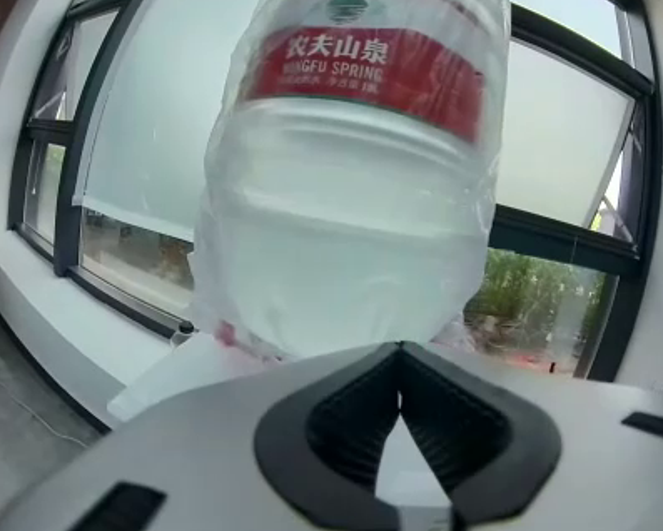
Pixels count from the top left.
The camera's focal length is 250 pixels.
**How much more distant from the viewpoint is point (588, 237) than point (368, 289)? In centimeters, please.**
43.0 cm.

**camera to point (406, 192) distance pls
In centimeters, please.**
13.4 cm.

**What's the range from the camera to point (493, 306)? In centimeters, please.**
110.1 cm.

